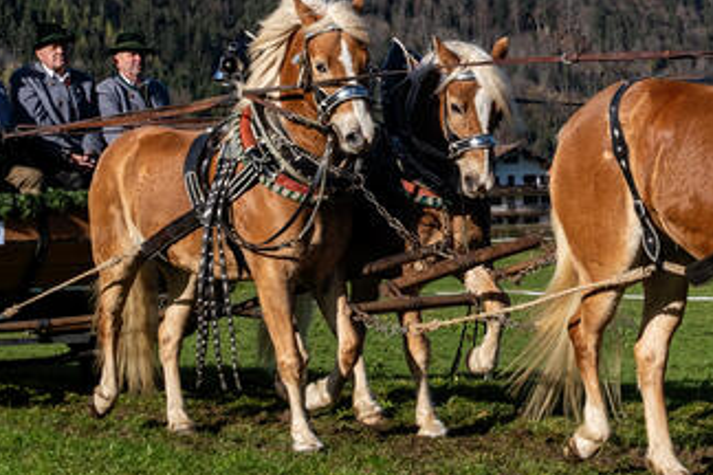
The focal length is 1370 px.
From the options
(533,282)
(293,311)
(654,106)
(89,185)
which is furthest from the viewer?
(533,282)

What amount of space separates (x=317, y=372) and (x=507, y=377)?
86.1 inches

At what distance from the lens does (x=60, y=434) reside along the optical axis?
955 centimetres

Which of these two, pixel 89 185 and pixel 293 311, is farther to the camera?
pixel 89 185

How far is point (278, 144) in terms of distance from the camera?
881 centimetres

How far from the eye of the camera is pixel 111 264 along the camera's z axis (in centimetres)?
1046

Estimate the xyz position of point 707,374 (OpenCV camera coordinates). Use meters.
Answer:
(3.56, 1.41, 13.86)

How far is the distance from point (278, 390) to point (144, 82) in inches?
150

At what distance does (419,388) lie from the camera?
31.0ft

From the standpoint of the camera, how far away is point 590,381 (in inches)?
318

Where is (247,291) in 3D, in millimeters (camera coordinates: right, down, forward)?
(-1327, 651, 17408)

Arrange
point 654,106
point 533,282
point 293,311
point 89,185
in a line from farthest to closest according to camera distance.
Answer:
1. point 533,282
2. point 89,185
3. point 293,311
4. point 654,106

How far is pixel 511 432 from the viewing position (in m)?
9.36

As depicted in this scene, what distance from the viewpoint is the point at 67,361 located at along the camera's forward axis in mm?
15865

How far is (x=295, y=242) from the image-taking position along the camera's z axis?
8905mm

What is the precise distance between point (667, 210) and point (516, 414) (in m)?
3.18

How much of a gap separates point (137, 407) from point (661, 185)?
5.18m

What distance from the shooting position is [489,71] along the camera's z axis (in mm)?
9268

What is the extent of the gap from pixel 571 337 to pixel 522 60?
186cm

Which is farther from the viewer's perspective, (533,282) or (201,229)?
(533,282)

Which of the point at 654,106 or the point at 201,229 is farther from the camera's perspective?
the point at 201,229

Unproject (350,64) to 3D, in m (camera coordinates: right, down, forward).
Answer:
(-0.03, -1.06, 8.43)

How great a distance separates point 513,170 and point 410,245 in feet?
126
